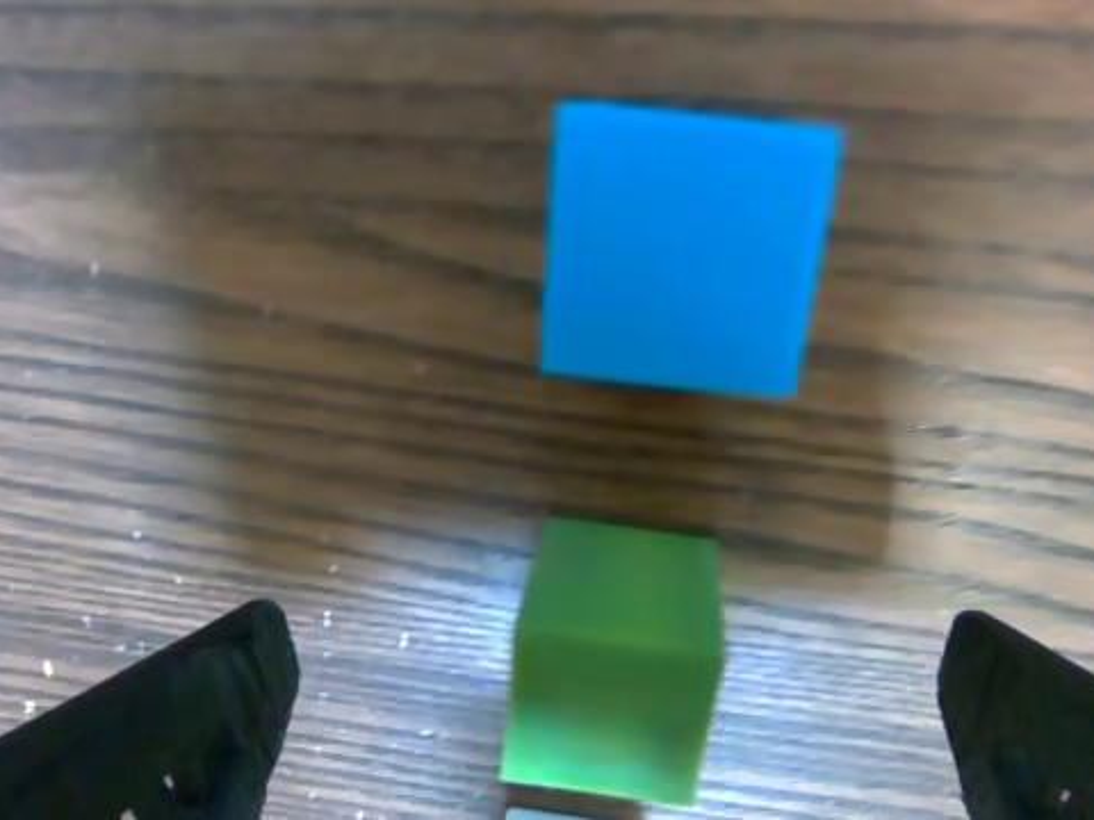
- Which is farther from the spot the photo was taken from, the green cube seen at (618, 634) or the blue cube seen at (694, 194)?
- The green cube
- Would the blue cube seen at (694, 194) make it through a 5 cm-wide passage?
- Yes
